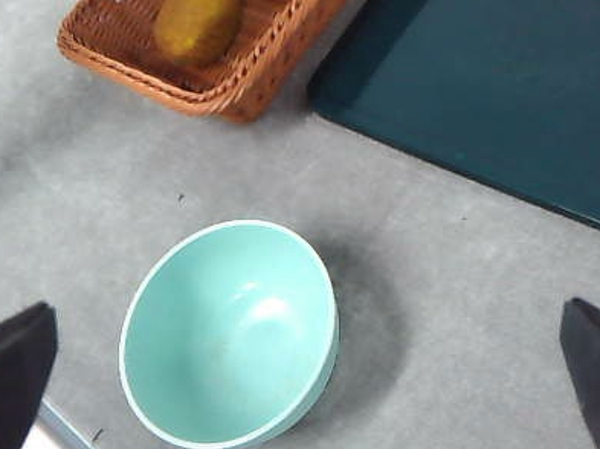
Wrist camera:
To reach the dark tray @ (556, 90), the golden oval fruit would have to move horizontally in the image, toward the right.
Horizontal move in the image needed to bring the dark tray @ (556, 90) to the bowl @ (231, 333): left.
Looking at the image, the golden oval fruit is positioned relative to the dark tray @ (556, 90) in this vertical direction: up.
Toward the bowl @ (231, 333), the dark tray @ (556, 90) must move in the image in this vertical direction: down.
